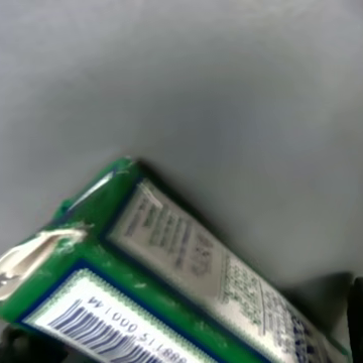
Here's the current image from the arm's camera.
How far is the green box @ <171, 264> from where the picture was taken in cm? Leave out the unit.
6.7
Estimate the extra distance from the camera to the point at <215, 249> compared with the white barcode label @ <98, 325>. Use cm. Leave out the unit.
2.2
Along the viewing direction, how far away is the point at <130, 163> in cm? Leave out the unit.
8.3
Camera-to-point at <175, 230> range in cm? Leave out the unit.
7.7
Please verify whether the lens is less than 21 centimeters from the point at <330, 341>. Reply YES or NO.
YES
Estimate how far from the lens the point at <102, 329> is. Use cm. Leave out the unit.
6.1
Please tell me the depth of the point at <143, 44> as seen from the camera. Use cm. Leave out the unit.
7.3
